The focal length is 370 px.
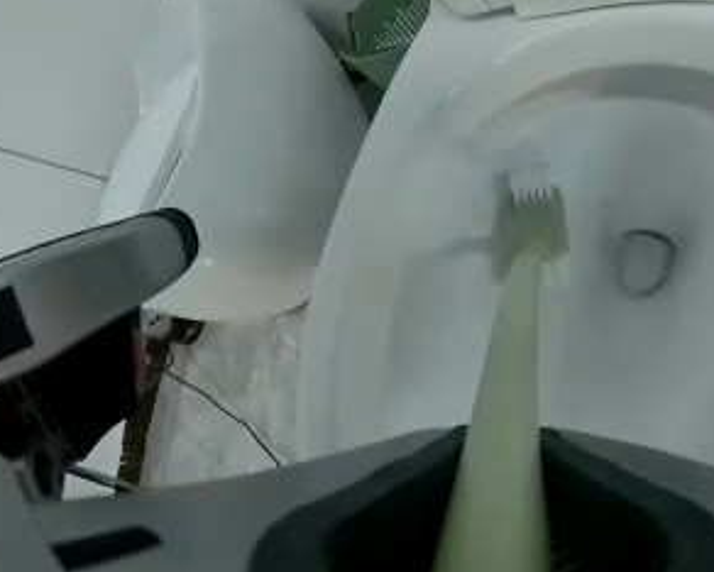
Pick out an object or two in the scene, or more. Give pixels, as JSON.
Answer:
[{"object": "brush", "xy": [531, 223]}]

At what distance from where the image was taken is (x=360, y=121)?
80.5 cm

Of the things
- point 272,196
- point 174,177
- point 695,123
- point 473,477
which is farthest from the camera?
point 272,196

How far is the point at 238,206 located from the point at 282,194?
84mm

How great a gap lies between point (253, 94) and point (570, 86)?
0.54 metres

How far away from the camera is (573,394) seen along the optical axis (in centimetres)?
29.0

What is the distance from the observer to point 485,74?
22.2 centimetres

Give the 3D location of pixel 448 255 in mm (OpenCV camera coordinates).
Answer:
(69, -24, 281)

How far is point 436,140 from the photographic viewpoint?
0.24m

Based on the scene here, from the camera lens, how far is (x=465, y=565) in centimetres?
6.9

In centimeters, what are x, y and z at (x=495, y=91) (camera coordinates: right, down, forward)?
(9.0, -14.0, 23.0)

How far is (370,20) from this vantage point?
64.6cm

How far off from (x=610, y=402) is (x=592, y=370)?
0.04m

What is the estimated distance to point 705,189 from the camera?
0.702 ft

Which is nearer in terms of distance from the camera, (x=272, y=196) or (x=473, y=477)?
(x=473, y=477)

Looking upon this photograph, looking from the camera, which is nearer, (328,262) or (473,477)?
(473,477)

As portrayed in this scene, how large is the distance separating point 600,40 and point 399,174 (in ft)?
0.54

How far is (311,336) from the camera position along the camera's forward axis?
240mm
